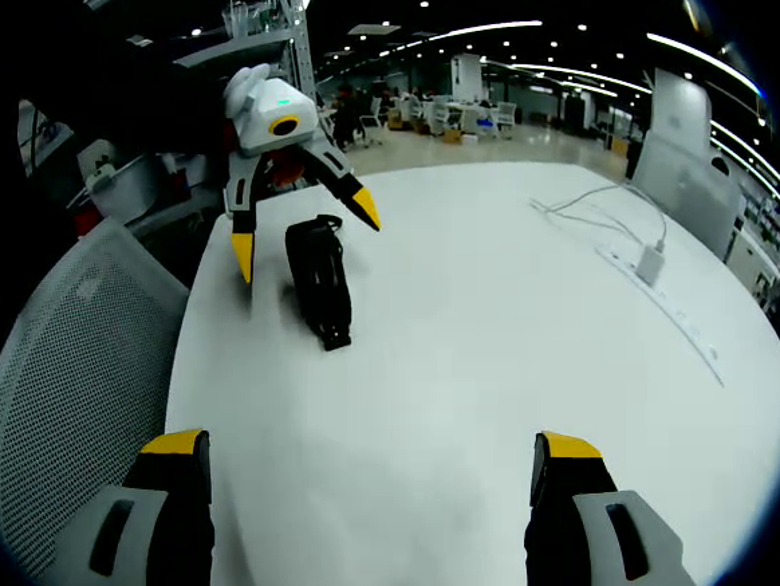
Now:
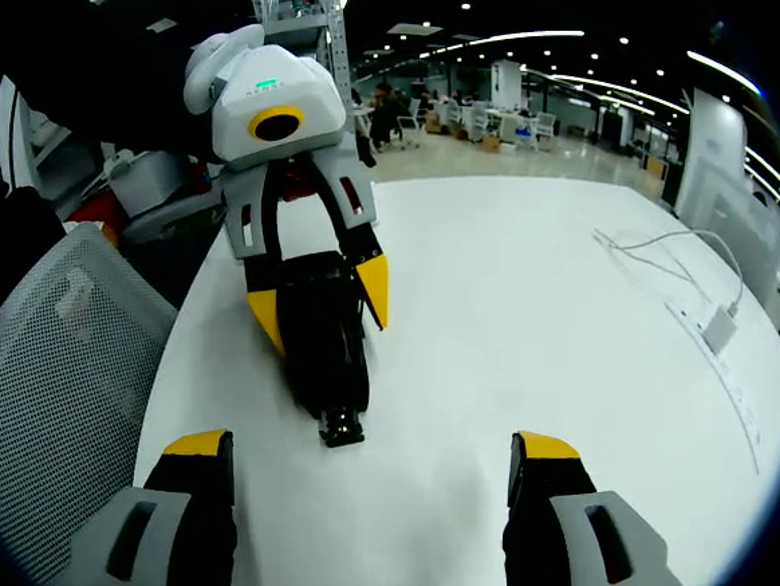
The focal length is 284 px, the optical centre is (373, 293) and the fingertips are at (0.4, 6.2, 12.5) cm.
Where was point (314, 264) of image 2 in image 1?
[304, 225]
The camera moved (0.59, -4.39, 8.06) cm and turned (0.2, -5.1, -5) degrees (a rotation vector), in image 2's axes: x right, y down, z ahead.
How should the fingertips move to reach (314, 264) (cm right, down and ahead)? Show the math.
Match in image 1: (304, 225)
Lens distortion: too large to triangulate
Estimated depth ~ 16.3 cm
Right of the camera = (x - centre x) * depth / focal length = (314 - 373) * 16.3 / 284 = -3.4 cm
Down from the camera = (y - centre y) * depth / focal length = (264 - 293) * 16.3 / 284 = -1.7 cm
From the fingertips = (right, down, depth) - fingertips = (-3.4, -1.7, 16.3) - (0.4, 6.2, 12.5) = (-3.8, -7.9, 3.8) cm
Would closing now pinch that exact spot? no
